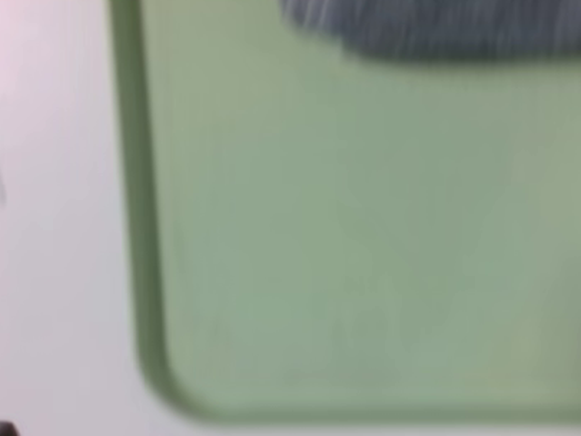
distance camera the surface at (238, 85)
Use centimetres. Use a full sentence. From the lens, the surface at (238, 85) is about 32.5cm away.
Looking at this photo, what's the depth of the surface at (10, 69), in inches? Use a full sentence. Relative to the camera, the surface at (10, 69) sits at a depth of 12.9in.
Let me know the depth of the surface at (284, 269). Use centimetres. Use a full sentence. The distance between the lens and the surface at (284, 269) is 33.6cm.
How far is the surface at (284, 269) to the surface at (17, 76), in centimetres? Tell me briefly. Straight-line distance, the surface at (284, 269) to the surface at (17, 76): 12.0cm.
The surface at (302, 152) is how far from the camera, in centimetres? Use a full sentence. The z-distance from the camera to the surface at (302, 152) is 32.8cm.
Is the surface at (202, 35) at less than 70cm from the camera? yes
